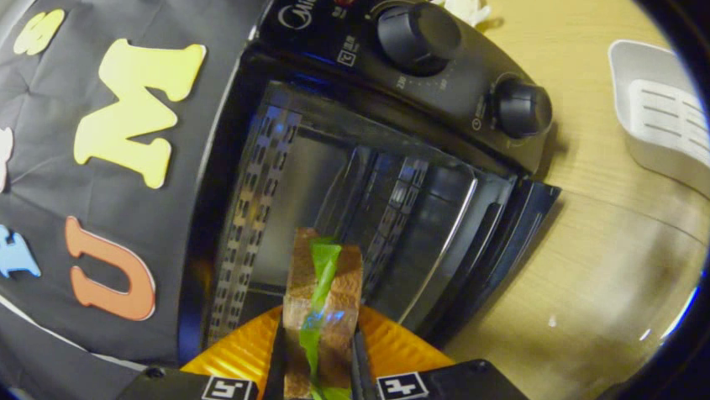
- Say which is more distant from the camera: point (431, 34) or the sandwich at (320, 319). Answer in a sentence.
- In terms of distance to the camera, between point (431, 34) and the sandwich at (320, 319) the larger belongs to the sandwich at (320, 319).
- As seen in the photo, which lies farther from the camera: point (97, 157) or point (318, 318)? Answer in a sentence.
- For point (97, 157) versus point (318, 318), the deeper object is point (97, 157).
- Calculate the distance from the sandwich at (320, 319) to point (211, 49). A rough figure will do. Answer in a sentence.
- From the sandwich at (320, 319) to point (211, 49) it is 573 millimetres.
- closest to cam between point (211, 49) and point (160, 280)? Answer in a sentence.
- Between point (211, 49) and point (160, 280), the one that comes first in depth is point (211, 49).
